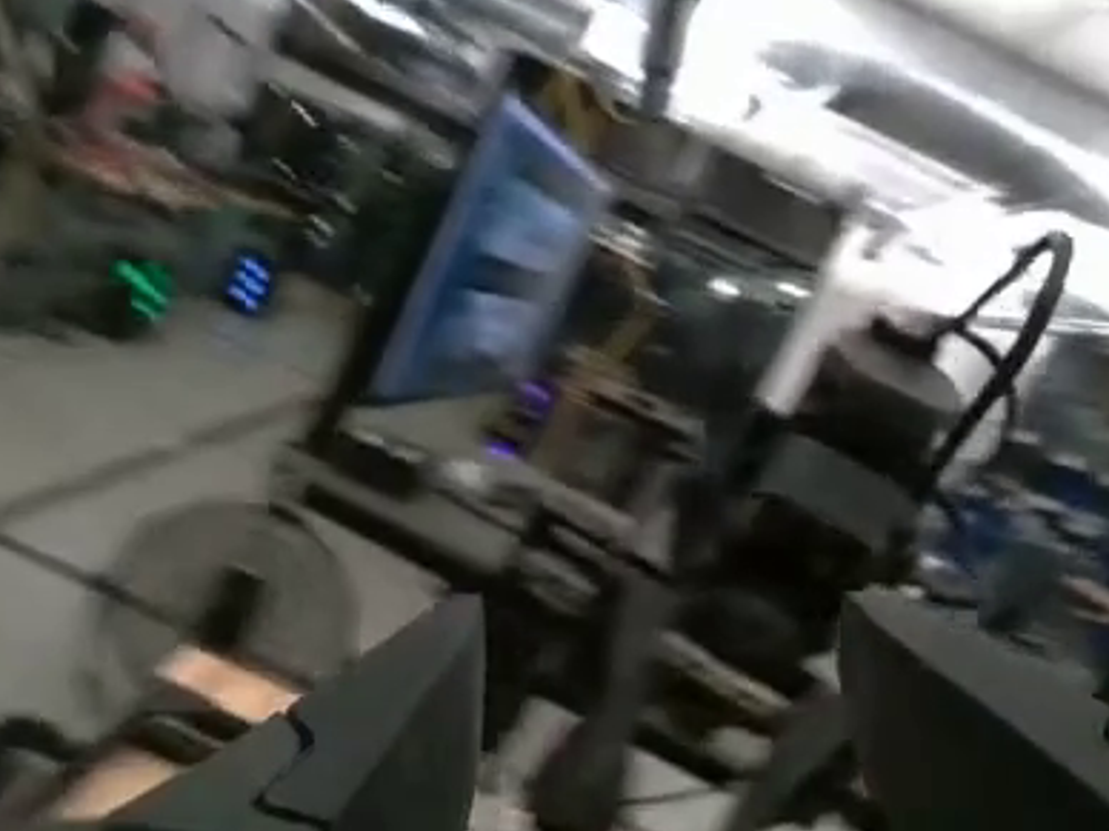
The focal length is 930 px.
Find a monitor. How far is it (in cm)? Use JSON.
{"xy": [530, 195], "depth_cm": 132.8}
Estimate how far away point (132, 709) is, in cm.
80.0
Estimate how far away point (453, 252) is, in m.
1.179
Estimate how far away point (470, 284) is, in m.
1.290
